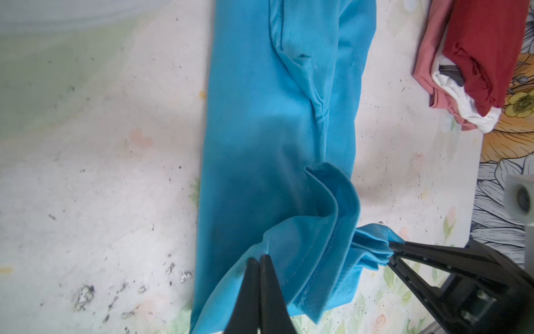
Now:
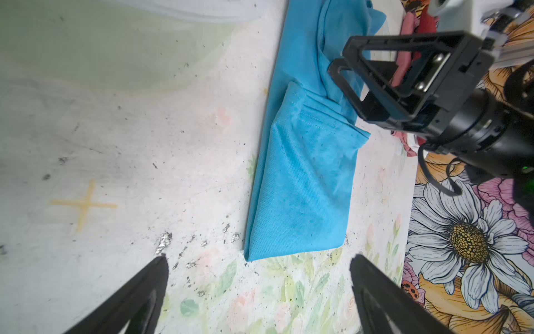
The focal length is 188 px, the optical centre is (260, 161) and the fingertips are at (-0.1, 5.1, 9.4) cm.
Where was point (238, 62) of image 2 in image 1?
[151, 67]
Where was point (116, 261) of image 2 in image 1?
[25, 325]
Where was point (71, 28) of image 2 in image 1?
out of view
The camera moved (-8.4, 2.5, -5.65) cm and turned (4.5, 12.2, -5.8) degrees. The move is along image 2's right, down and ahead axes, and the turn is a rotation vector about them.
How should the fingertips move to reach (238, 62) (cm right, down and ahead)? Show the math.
Same point in image 1: (151, 67)
Lens distortion: small
Without the rotation = (151, 67) rotated by (-4.5, -12.2, 5.8) degrees = (107, 58)
Parallax in x = 107 - 238 = -131 px
Pixels from centre = 107 - 260 = -153 px
Depth = (focal length × move right - pixels from centre × move ahead) / parallax = (188 × (-8.4) - (-153) × (-5.65)) / (-131) = (-1579.2 - 864.45) / (-131) = -2443.65 / (-131) = 18.7 cm
Right of the camera ≈ -2.2 cm
Down from the camera ≈ -9.1 cm
From the fingertips = (right, down, depth) - fingertips = (-2.2, -9.1, 18.7) - (-0.1, 5.1, 9.4) = (-2.1, -14.2, 9.3) cm
If I closed now, would that point be between the fingertips? no
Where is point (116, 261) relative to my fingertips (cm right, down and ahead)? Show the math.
Same point in image 1: (25, 325)
Lens distortion: small
Without the rotation = (25, 325) rotated by (-4.5, -12.2, 5.8) degrees = (-185, 395)
Parallax in x = -185 - 116 = -301 px
Pixels from centre = -185 - 260 = -445 px
Depth = (focal length × move right - pixels from centre × move ahead) / parallax = (188 × (-8.4) - (-445) × (-5.65)) / (-301) = (-1579.2 - 2514.25) / (-301) = -4093.45 / (-301) = 13.6 cm
Right of the camera ≈ -10.4 cm
Down from the camera ≈ 6.8 cm
From the fingertips = (right, down, depth) - fingertips = (-10.4, 6.8, 13.6) - (-0.1, 5.1, 9.4) = (-10.3, 1.7, 4.2) cm
If I closed now, would that point be between the fingertips? no
